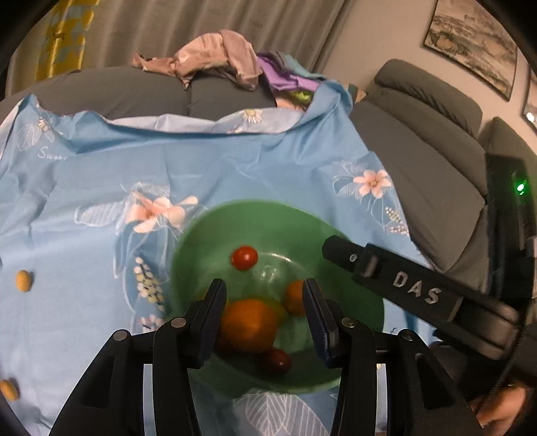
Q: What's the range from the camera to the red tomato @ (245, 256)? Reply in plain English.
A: The camera is 23.9 cm from the red tomato @ (245, 256).
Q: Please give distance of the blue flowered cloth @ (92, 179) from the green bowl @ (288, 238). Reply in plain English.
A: Estimated: 35.8 cm.
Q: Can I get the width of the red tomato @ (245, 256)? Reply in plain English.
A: It measures about 3.3 cm.
